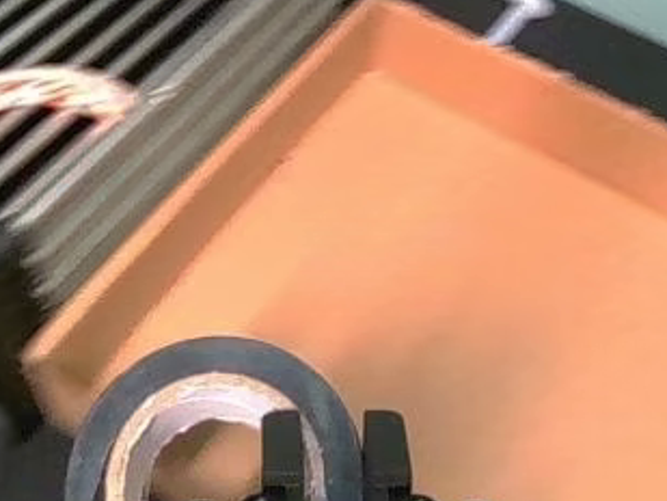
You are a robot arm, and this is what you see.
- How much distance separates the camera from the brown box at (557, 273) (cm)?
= 31.5
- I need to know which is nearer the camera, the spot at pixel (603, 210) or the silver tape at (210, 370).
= silver tape at (210, 370)
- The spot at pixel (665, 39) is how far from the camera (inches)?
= 15.7
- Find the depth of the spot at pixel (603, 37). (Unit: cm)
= 39.3
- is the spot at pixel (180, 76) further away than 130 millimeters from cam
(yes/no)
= Yes.
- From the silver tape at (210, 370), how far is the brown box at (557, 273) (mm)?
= 167
